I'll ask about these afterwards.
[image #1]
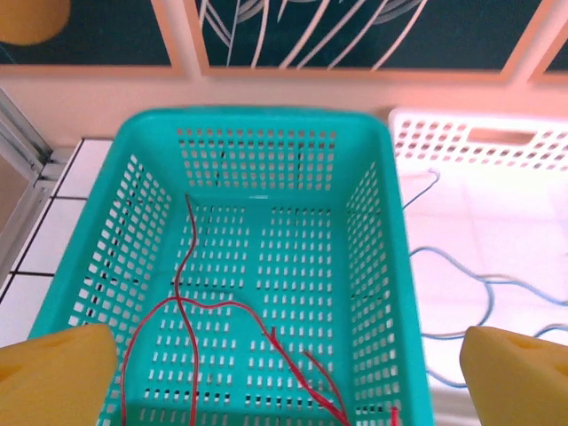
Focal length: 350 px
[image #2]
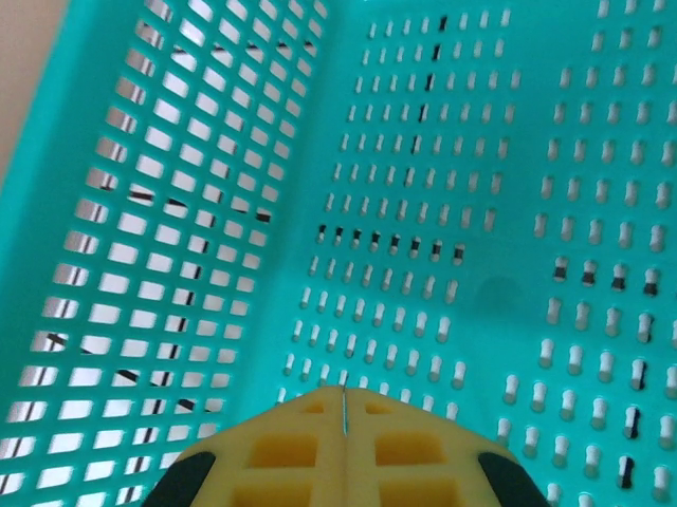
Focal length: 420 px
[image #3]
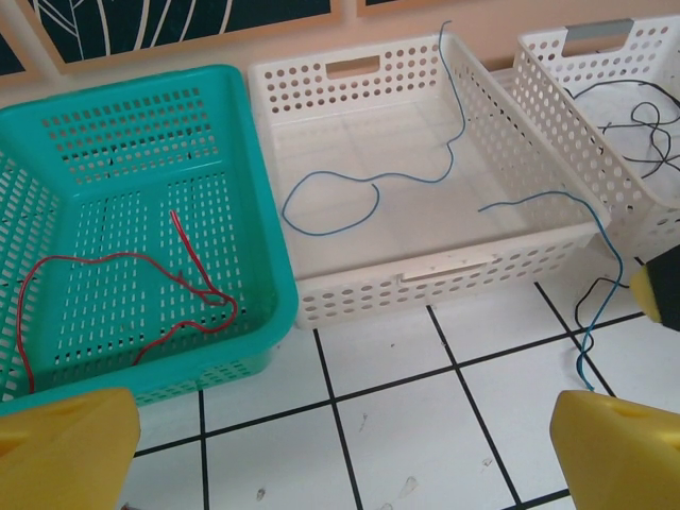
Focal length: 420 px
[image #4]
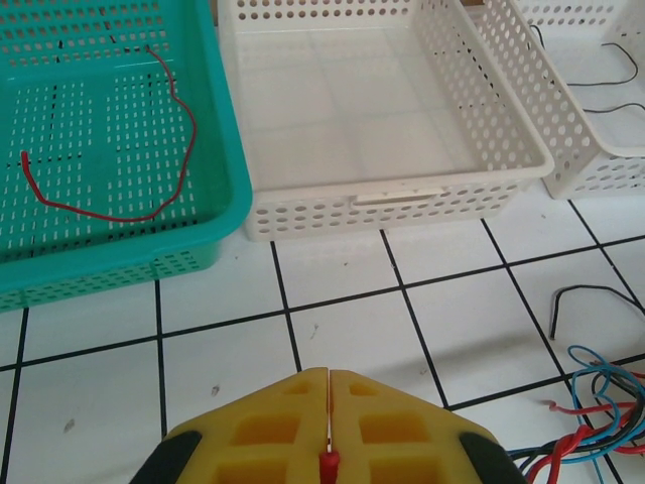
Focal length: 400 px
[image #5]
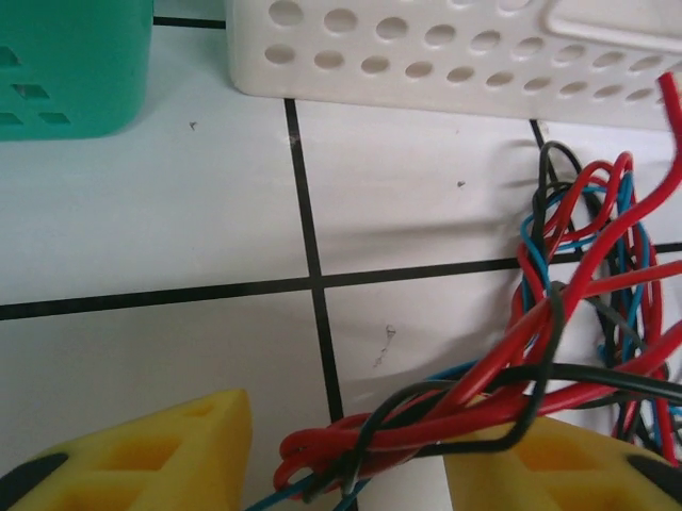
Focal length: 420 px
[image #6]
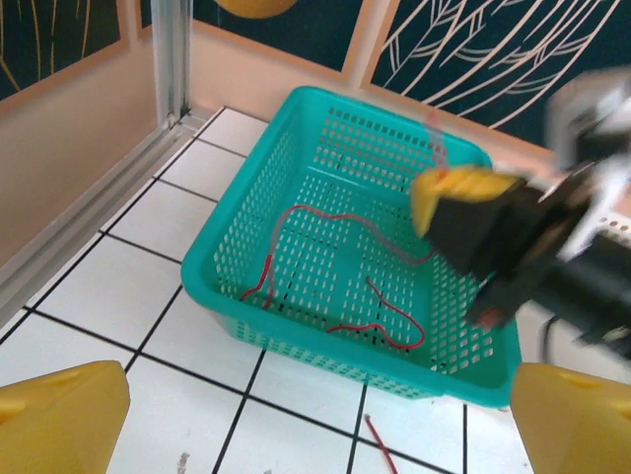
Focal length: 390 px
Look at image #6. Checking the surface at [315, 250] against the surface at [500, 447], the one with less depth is the surface at [500, 447].
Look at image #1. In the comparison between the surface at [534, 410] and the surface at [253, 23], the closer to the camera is the surface at [534, 410].
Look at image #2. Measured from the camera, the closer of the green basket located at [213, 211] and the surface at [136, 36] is the surface at [136, 36].
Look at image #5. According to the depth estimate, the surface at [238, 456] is 3.4 inches from the camera.
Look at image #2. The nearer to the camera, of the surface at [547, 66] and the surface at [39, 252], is the surface at [39, 252].
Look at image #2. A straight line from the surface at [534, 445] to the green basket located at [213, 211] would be 5.7 inches long.
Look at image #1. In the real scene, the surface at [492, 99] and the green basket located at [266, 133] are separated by 10.2 inches, point to point.
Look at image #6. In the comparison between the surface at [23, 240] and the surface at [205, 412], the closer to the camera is the surface at [205, 412].
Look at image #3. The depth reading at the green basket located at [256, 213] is 12.6 inches.
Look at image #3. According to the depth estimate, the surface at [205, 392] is 13.0 inches from the camera.
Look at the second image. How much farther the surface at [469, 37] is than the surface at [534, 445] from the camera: 1.7 inches.
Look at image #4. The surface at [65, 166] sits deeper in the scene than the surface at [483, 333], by 2.2 inches.
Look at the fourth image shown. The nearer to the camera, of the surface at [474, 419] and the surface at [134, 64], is the surface at [474, 419].
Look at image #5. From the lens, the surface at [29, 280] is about 4.3 inches away.
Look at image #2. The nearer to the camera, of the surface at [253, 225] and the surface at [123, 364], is the surface at [123, 364].
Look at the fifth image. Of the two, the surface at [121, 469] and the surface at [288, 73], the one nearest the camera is the surface at [121, 469].
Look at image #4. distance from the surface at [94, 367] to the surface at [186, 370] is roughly 2.7 inches
